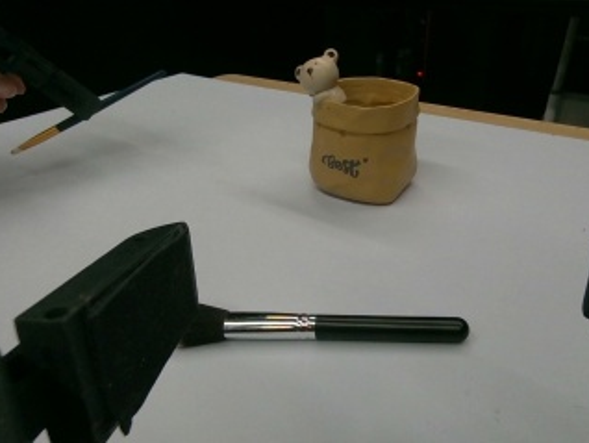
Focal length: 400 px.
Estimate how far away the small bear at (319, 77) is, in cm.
27.3
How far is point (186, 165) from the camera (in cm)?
38.0
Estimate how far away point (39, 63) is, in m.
0.32
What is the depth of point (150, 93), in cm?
58.7
